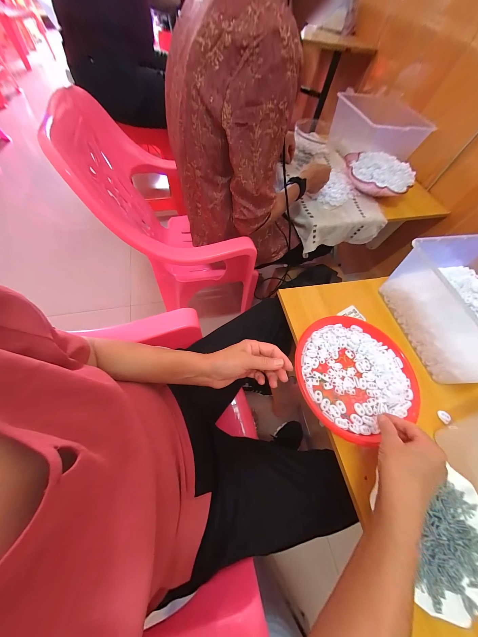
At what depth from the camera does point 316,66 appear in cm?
105.3

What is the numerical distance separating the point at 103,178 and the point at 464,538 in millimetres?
978

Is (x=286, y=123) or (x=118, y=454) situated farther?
(x=286, y=123)

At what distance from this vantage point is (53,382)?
8.02 inches

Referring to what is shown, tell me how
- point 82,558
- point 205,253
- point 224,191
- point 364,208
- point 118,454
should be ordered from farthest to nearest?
point 364,208 → point 205,253 → point 224,191 → point 118,454 → point 82,558

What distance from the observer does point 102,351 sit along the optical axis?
33.5 centimetres

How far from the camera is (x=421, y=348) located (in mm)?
439

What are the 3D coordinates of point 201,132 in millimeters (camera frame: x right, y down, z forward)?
(-69, -348, 381)

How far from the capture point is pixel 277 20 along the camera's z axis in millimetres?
295

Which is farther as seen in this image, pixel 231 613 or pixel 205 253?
pixel 205 253

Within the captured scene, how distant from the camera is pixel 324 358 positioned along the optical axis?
0.416m

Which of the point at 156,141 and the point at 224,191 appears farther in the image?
the point at 156,141

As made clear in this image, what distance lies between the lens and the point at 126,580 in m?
0.174

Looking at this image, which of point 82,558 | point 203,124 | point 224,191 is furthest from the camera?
point 224,191

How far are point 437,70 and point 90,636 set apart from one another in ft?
5.802

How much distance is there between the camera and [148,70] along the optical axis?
66.2 centimetres

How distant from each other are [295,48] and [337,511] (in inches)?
28.97

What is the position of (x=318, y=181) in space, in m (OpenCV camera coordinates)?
(0.234, -0.403, 0.598)

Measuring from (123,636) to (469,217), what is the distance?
1.158 metres

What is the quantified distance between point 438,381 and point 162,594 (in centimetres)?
58.2

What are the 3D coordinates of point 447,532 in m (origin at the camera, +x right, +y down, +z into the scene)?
(0.303, 0.311, 0.296)

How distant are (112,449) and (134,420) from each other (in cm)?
3.5

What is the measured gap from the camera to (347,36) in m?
0.847
